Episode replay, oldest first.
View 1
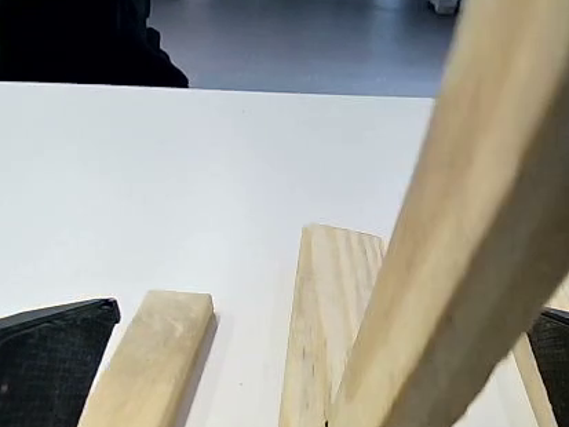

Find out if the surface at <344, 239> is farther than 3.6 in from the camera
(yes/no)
yes
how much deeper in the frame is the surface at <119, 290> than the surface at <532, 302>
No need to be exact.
~5 in
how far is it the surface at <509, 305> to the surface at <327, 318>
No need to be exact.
~4 in
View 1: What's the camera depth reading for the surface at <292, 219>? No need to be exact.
~9 in
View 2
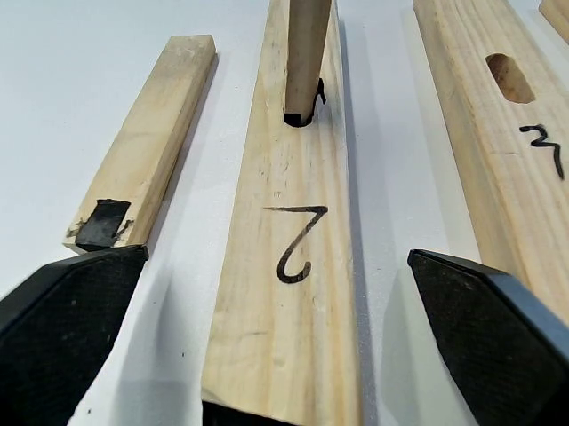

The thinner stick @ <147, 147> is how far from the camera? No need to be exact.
~5 in
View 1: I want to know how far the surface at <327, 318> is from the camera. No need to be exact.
~6 in
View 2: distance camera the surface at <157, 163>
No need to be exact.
~5 in
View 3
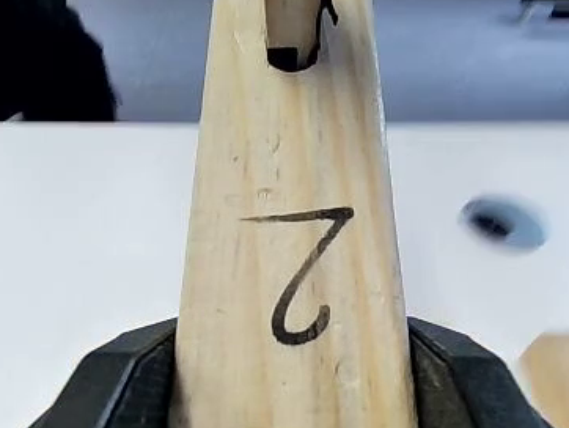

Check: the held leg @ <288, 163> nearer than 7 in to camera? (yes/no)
yes
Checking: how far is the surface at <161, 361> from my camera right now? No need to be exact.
~3 in
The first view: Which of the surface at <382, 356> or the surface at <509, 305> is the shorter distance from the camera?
the surface at <509, 305>
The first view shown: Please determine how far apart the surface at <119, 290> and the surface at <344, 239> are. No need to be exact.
~4 in
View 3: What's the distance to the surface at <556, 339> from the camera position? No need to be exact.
~9 in
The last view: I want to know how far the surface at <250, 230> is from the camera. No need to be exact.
~4 in
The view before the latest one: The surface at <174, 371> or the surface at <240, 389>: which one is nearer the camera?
the surface at <240, 389>
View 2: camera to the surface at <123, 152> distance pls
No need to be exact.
~5 in
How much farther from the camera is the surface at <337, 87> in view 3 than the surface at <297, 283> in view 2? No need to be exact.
1 in
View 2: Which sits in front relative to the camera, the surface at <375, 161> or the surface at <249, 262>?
the surface at <249, 262>
